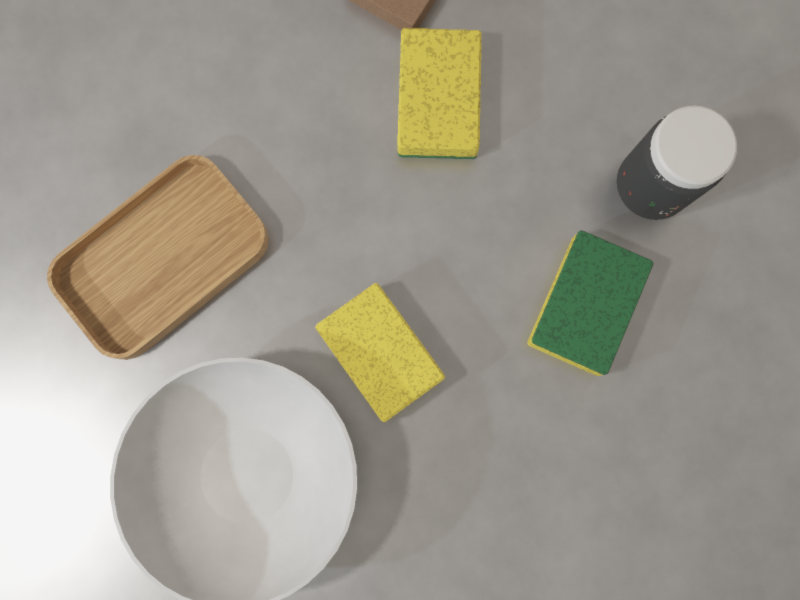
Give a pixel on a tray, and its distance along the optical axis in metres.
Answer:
(157, 258), 0.683 metres

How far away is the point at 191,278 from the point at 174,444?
0.453ft

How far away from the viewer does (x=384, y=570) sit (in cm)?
65.1

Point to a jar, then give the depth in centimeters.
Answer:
[677,162], 58.4 centimeters

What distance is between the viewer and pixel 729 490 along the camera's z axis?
657 millimetres

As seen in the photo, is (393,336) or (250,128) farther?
(250,128)

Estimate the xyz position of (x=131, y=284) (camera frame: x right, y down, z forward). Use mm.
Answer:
(-226, -13, 680)

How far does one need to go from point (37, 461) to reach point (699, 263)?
57.5cm

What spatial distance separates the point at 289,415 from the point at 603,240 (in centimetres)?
29.2

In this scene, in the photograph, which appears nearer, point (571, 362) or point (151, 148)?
point (571, 362)

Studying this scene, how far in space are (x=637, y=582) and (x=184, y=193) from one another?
49.3 cm

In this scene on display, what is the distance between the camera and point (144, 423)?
0.63 m

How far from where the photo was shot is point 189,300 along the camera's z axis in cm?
67.8

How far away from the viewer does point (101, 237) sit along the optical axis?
686 mm

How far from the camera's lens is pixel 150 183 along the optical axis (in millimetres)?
675

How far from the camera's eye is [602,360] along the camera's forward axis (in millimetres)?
644

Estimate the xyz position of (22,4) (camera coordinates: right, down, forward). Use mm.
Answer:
(-336, -263, 718)

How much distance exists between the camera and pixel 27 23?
716 mm
